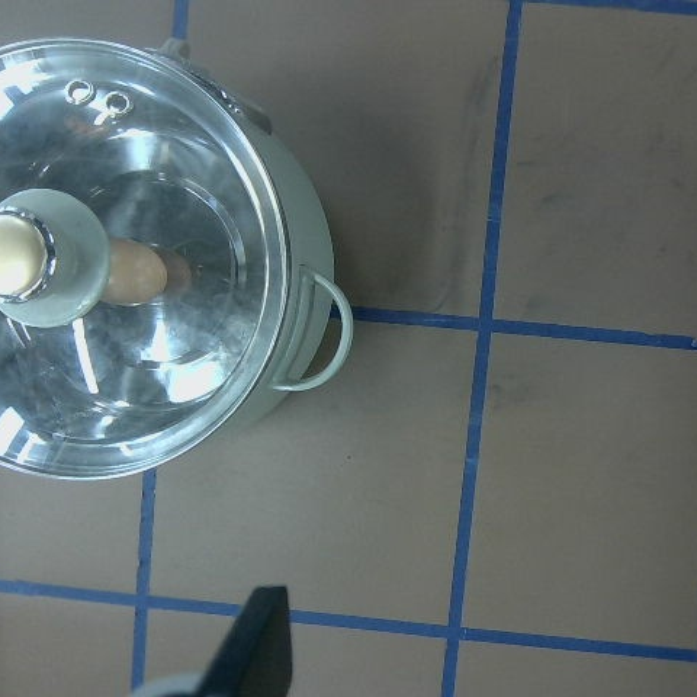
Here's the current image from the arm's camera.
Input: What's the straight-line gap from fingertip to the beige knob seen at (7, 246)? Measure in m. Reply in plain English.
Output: The straight-line distance between the gripper tips and the beige knob seen at (7, 246) is 0.275 metres.
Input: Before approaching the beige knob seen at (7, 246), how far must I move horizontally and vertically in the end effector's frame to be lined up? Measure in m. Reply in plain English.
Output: In the end effector's frame, pointing the fingers straight at the beige knob seen at (7, 246) calls for a shift of 0.209 metres left and 0.092 metres up.
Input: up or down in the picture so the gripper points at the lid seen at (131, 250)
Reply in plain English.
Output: For pointing at the lid seen at (131, 250), the required shift in the wrist image is up.
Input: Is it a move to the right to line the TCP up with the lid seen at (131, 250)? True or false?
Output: false
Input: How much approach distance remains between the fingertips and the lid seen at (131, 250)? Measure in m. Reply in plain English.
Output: Projected onto the approach axis, the distance from the fingertips to the lid seen at (131, 250) comes to 0.262 metres.
